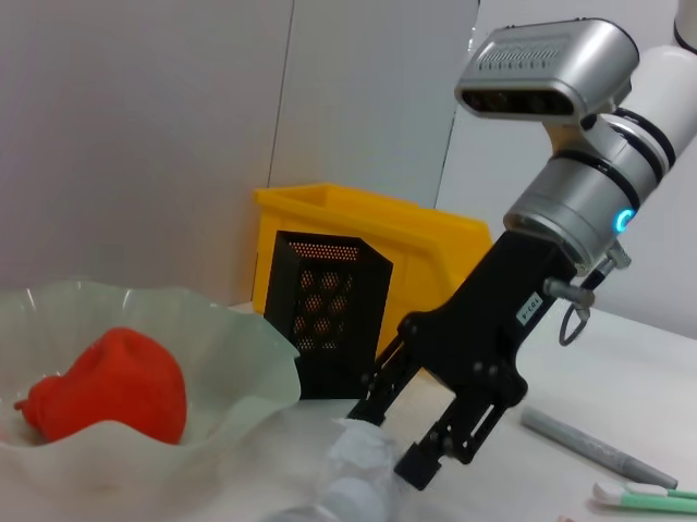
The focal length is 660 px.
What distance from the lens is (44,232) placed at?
458 millimetres

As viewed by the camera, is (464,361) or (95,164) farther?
(95,164)

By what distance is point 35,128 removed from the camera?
1.415 ft

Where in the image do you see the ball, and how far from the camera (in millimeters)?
[353,452], 338 millimeters

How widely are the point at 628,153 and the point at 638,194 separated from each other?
0.023 meters

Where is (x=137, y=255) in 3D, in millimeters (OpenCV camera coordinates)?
(-163, -7, 534)

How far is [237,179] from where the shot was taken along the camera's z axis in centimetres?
61.0

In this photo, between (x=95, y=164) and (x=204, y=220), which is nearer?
(x=95, y=164)

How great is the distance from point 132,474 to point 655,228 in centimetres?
74.9

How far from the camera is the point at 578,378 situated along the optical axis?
0.625 meters

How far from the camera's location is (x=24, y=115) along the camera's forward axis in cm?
42.2

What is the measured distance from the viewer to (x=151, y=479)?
1.106 ft

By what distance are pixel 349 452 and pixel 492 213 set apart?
0.678 m

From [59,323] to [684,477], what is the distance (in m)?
0.452

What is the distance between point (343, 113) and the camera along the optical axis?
0.724m

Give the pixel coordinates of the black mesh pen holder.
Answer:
[327, 309]

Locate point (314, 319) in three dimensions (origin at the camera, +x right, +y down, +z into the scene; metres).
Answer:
(-0.019, 0.040, 0.470)

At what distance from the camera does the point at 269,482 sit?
388 mm

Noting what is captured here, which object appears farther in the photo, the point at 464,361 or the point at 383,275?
the point at 383,275
